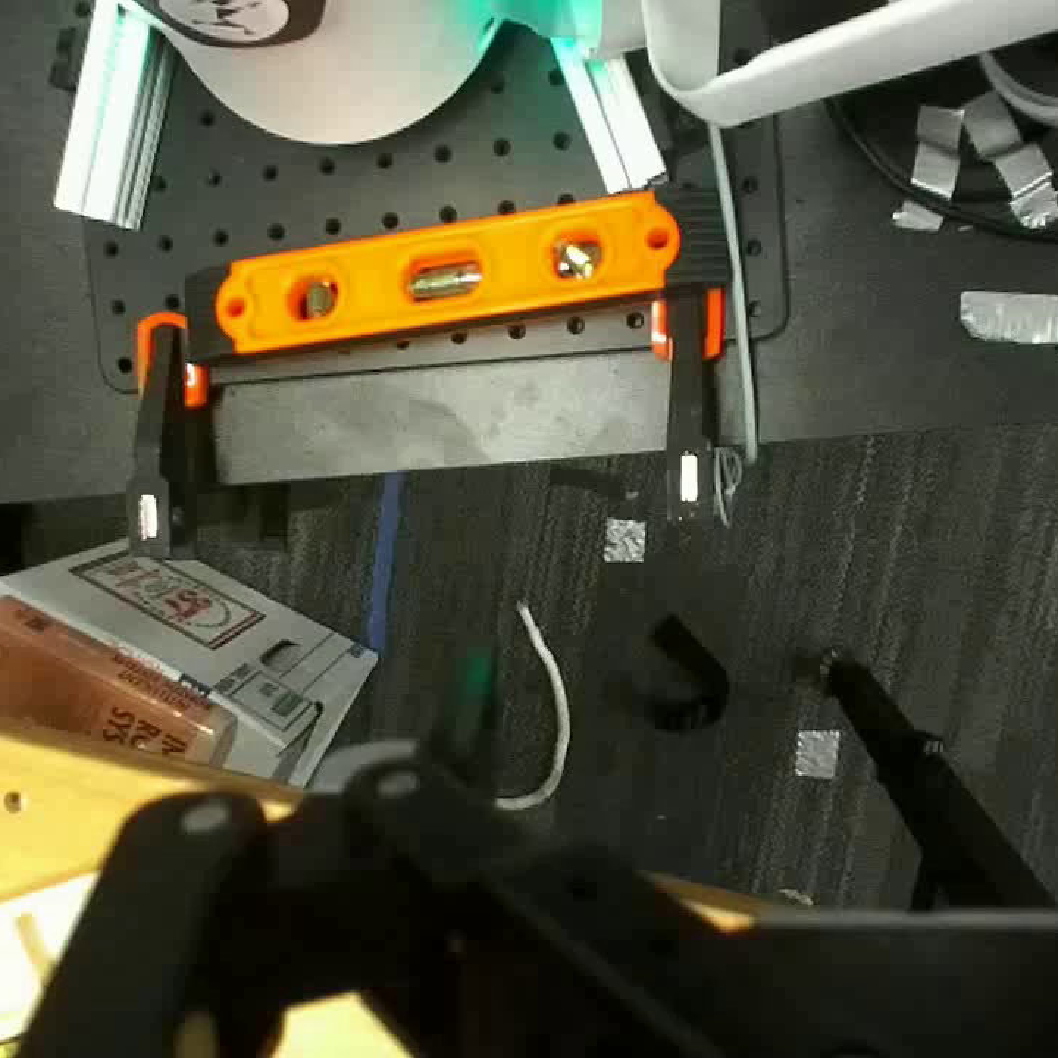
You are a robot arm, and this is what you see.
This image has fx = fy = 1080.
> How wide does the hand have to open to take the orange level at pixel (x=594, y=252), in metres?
0.041 metres.
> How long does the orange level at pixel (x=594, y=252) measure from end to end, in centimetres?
21.5 centimetres.
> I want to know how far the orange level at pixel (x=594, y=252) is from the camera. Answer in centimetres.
44.6 centimetres.
